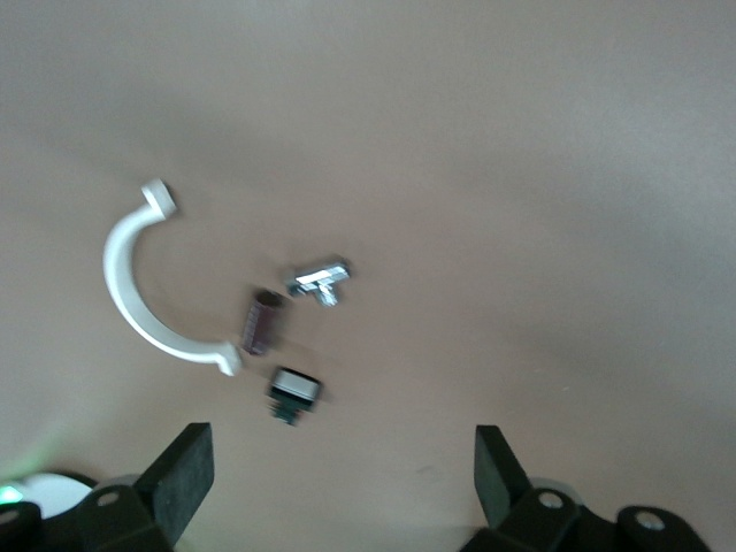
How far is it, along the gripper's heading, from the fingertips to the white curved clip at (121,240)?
26.0 cm
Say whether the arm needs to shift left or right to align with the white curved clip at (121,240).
Left
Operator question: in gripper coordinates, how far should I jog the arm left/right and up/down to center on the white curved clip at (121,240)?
22.6 cm to the left, then 7.7 cm up
